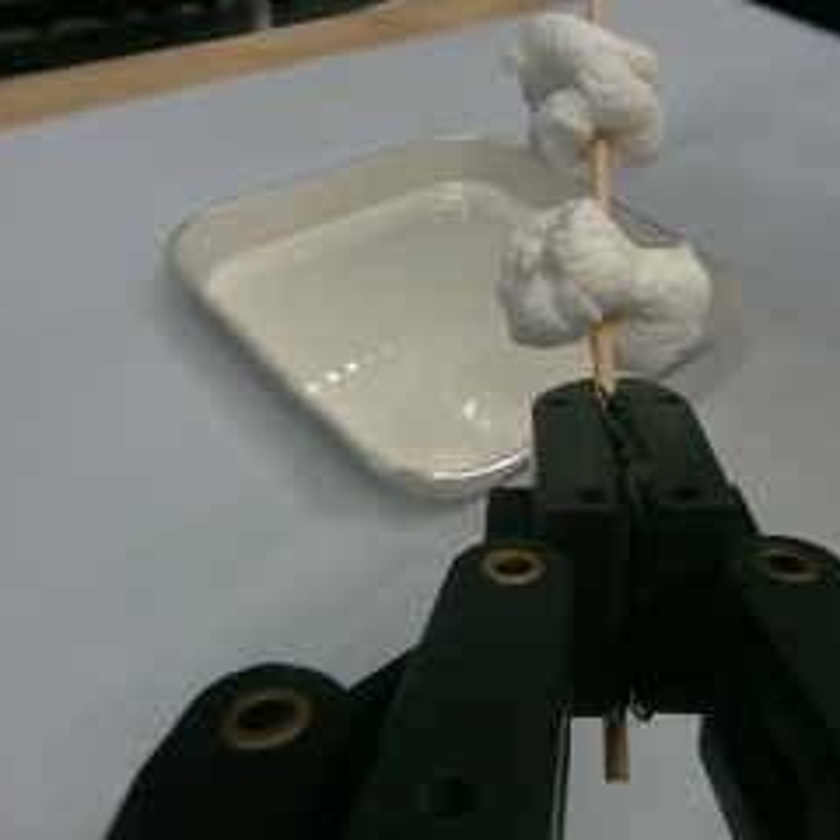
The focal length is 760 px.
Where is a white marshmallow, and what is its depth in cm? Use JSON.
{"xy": [586, 71], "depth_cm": 14.5}
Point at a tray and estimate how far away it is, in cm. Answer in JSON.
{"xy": [344, 264], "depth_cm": 27.6}
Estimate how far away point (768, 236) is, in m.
0.325
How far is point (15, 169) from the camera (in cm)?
30.3
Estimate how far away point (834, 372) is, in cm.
26.6
